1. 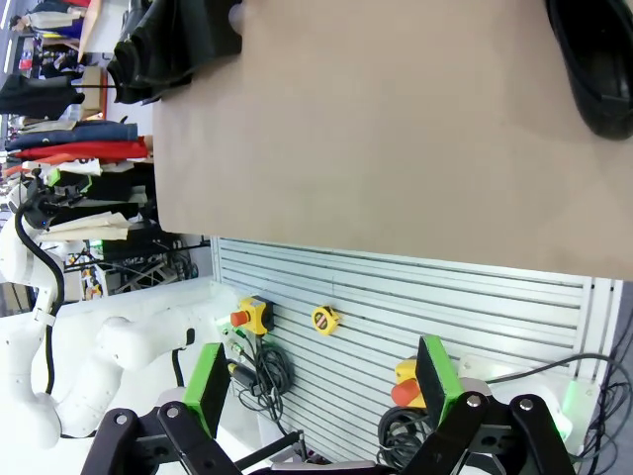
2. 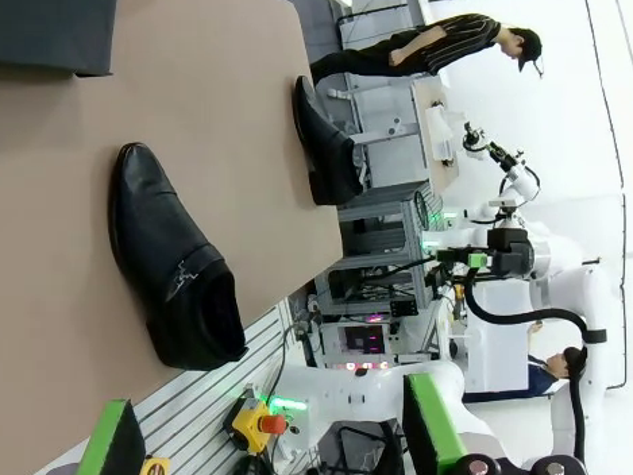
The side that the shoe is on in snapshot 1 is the right.
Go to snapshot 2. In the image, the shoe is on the left.
